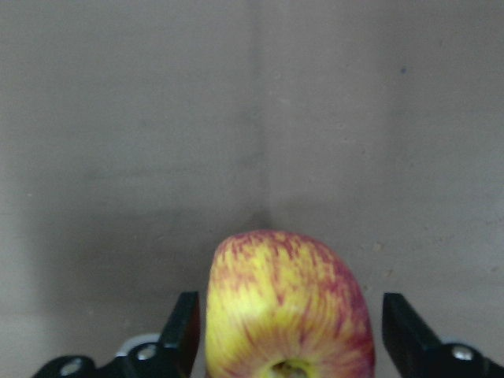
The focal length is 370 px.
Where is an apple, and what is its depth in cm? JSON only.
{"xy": [287, 315], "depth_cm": 10.6}
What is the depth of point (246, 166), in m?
0.153
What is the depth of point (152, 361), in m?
0.100
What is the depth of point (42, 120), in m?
0.149
